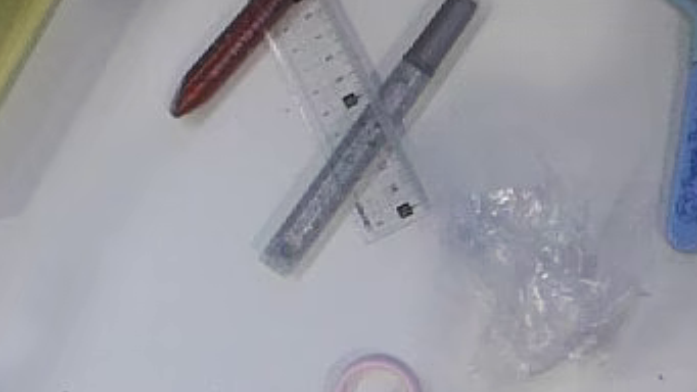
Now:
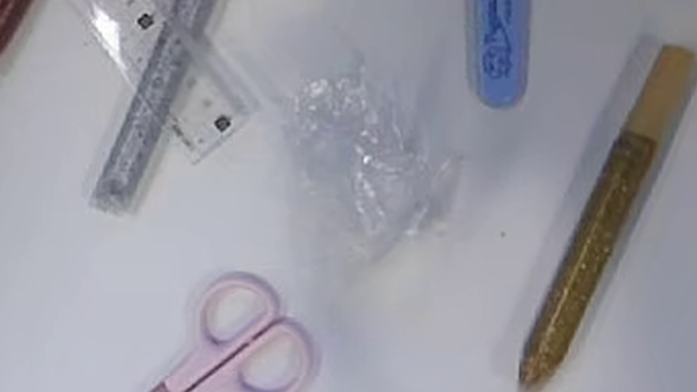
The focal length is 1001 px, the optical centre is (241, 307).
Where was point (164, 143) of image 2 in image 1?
[342, 218]
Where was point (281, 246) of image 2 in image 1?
[435, 338]
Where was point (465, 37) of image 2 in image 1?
[662, 177]
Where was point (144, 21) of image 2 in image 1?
[348, 100]
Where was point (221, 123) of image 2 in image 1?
[404, 210]
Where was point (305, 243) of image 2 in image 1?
[460, 342]
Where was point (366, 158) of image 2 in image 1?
[544, 274]
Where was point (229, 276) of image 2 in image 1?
[378, 357]
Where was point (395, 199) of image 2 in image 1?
[565, 319]
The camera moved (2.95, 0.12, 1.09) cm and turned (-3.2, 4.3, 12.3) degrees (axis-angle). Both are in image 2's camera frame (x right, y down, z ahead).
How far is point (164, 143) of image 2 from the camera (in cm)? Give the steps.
Same point in image 1: (342, 218)
Lens distortion: small
Corrected for the turn = (342, 218) rotated by (3.2, -4.3, -12.3) degrees = (240, 151)
Disparity in x = 240 - 164 = 76 px
Pixels from centre = 240 - 241 = -1 px
Depth = (focal length × move right - pixels from centre × move ahead) / disparity = (1001 × 2.95 - (-1) × 1.09) / 76 = (2952.95 - (-1.09)) / 76 = 2954.04 / 76 = 38.9 cm
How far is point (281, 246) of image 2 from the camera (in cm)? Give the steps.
Same point in image 1: (435, 338)
Lens distortion: small
Corrected for the turn = (435, 338) rotated by (3.2, -4.3, -12.3) degrees = (355, 249)
Disparity in x = 355 - 281 = 74 px
Pixels from centre = 355 - 241 = 114 px
Depth = (focal length × move right - pixels from centre × move ahead) / disparity = (1001 × 2.95 - 114 × 1.09) / 74 = (2952.95 - 124.26) / 74 = 2828.69 / 74 = 38.2 cm
